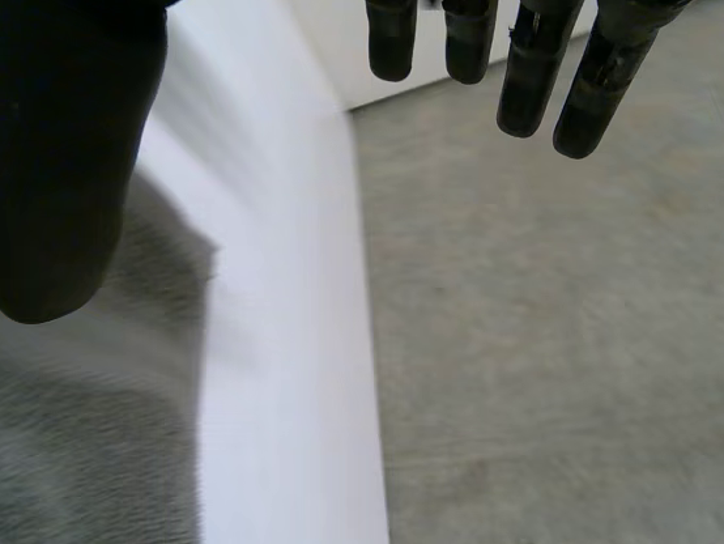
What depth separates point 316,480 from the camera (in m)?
0.456

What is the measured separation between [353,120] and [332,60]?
0.122 m

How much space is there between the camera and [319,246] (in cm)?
59.7

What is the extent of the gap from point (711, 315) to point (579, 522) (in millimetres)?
266

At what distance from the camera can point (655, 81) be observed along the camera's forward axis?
701mm

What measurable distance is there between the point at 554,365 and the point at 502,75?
46.4 centimetres

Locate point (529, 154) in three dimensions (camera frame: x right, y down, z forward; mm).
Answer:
(239, -167, 726)

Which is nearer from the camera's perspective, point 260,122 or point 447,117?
point 260,122

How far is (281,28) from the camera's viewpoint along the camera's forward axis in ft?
2.119

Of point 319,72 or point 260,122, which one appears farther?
point 319,72

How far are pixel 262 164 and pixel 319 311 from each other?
0.538ft

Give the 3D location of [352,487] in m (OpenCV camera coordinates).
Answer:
(-0.010, 0.216, 0.521)

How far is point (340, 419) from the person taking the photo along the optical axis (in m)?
0.538

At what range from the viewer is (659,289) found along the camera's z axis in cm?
58.9

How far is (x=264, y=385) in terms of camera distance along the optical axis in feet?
1.345

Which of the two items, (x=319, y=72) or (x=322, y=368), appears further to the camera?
(x=319, y=72)

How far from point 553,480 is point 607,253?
0.908 ft

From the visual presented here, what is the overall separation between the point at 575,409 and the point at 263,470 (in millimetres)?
363

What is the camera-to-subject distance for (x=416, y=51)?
0.777m

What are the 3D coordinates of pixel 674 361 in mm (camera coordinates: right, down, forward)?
(340, 97, 553)

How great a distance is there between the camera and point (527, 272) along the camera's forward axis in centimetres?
65.6
